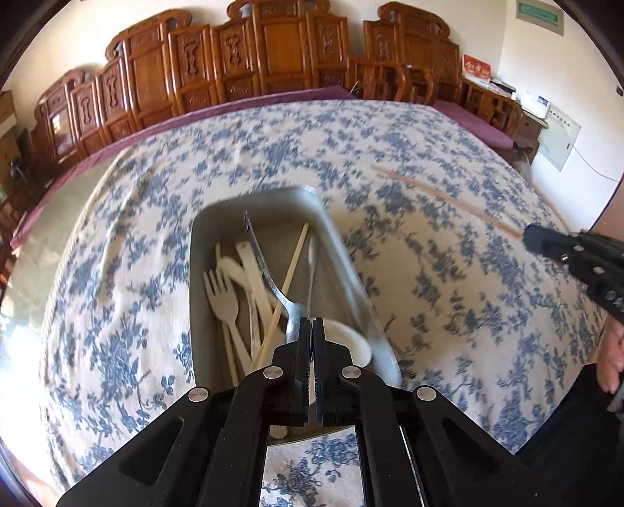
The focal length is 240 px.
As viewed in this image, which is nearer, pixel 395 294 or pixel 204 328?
pixel 204 328

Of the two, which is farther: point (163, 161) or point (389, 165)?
point (163, 161)

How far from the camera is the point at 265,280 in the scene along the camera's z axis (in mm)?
207

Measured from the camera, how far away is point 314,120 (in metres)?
0.46

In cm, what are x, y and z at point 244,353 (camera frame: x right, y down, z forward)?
(-5.4, 7.1, 18.0)

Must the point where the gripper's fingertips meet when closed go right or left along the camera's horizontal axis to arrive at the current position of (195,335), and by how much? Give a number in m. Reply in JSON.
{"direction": "left", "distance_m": 0.080}

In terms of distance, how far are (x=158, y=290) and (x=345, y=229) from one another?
221mm

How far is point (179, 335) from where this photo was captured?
194 mm

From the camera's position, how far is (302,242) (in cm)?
24.9

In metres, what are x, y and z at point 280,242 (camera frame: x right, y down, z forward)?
(-0.033, -0.024, 0.255)

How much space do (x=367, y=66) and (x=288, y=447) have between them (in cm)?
122.1

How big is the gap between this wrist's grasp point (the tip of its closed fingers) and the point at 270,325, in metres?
0.06

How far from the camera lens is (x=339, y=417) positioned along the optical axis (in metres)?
0.06

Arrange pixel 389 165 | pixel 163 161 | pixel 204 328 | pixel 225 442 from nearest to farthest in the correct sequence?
1. pixel 225 442
2. pixel 204 328
3. pixel 389 165
4. pixel 163 161

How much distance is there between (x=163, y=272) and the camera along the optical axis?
0.23 m

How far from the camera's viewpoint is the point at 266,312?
0.19 m

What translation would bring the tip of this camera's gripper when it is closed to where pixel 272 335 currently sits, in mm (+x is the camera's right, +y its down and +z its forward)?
(-30, 19, 48)

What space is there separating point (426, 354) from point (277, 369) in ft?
0.52

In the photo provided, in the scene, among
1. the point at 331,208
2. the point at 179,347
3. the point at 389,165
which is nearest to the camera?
the point at 179,347

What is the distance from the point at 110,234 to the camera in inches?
10.51

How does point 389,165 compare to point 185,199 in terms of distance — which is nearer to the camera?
point 185,199

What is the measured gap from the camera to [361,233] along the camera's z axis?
0.27 meters

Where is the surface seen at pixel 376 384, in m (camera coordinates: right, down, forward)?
(0.021, 0.039, 0.070)

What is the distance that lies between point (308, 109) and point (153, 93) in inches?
39.29

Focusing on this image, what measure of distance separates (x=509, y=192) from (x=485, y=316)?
317mm

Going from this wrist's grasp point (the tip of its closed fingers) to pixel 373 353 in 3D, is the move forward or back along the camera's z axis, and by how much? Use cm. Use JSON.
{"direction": "forward", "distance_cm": 3.6}

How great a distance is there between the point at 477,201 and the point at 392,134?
233 millimetres
